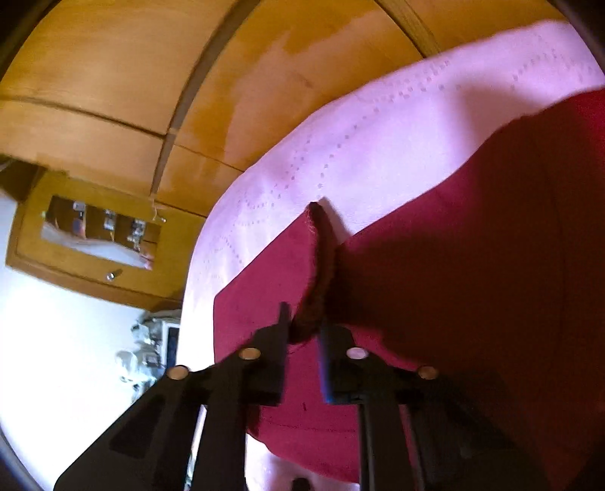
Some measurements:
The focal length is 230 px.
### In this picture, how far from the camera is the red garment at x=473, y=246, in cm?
8.5 centimeters.

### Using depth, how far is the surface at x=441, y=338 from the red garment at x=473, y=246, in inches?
1.7 inches.

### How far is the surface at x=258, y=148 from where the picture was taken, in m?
0.366 meters.

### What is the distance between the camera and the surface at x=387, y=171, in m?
0.134 meters.

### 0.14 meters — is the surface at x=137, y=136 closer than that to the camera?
No.

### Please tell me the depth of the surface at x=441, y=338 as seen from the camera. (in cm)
8.6 centimeters.

